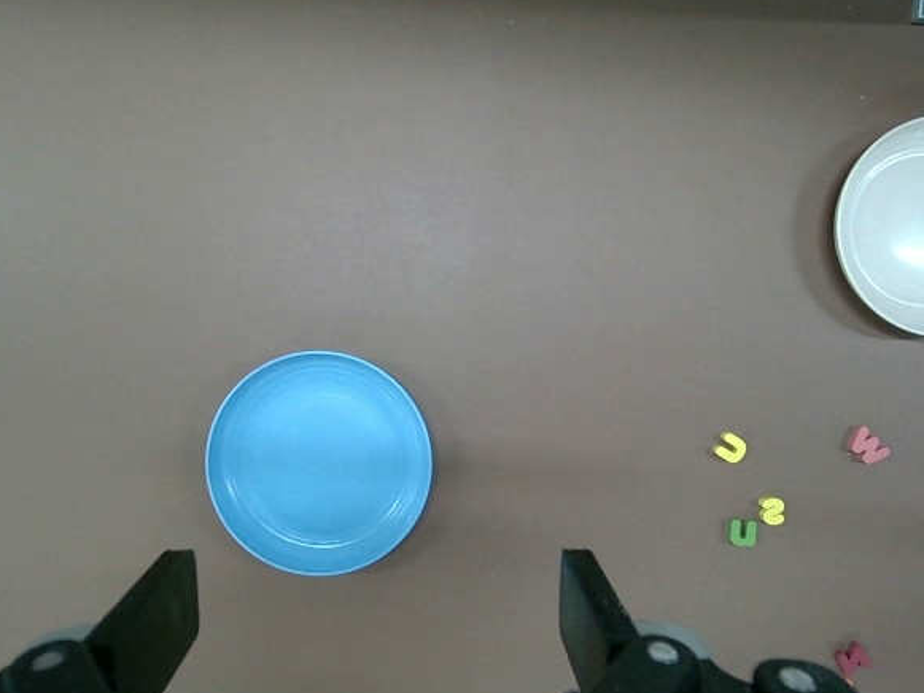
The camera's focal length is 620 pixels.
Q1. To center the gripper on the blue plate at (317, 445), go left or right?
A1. Left.

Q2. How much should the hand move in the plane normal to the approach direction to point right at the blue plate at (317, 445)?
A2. Left by 8.3 cm, down by 7.7 cm.

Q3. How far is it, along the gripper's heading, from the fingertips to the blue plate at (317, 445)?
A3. About 38.7 cm.

